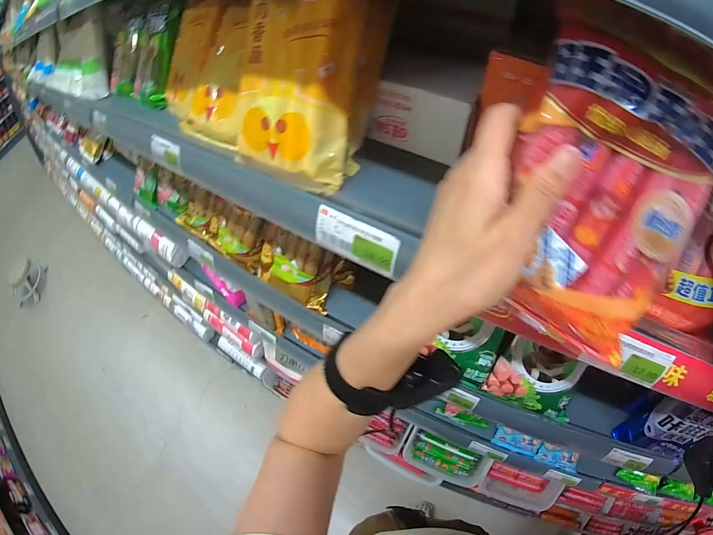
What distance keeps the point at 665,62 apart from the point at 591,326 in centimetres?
15.6

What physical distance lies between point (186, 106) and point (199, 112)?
0.051 metres

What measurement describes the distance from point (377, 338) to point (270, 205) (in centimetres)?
19.6

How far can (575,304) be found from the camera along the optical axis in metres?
0.179

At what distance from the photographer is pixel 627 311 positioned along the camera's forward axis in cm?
16.5

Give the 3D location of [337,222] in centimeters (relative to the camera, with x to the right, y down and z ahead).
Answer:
(-1.7, -3.9, 31.6)

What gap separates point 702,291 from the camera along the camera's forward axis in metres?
0.182

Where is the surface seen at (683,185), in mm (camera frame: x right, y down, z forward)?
(172, -43, 130)

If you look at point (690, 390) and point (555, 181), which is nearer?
point (555, 181)

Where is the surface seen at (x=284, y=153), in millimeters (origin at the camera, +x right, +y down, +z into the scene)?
(-66, -100, 310)

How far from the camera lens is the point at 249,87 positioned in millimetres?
299

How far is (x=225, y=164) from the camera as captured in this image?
1.200 ft

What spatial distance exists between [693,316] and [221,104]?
49.2 centimetres

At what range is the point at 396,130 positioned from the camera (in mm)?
342

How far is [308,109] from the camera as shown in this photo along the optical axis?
0.910 feet

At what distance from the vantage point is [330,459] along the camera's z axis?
0.963ft

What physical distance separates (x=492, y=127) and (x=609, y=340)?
0.145 m

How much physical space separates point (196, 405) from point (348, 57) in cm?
153.9

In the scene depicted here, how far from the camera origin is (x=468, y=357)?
1.426 ft
